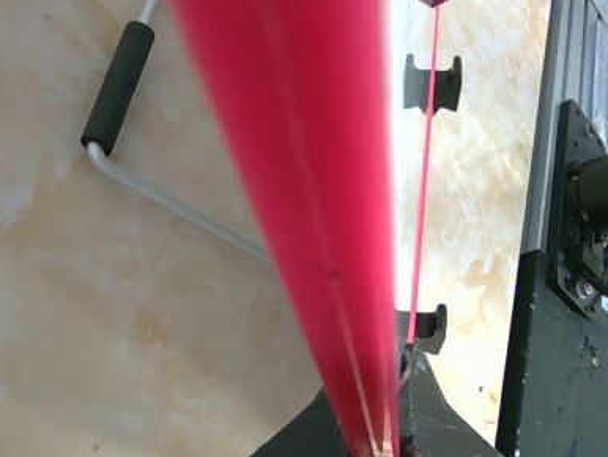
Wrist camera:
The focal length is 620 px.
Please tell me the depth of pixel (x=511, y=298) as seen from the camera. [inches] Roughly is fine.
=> 14in
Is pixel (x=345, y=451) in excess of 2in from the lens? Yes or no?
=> Yes
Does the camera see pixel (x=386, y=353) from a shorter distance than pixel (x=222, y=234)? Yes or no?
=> Yes
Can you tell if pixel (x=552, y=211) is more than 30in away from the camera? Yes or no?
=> No
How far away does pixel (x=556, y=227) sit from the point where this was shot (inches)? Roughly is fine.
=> 16in
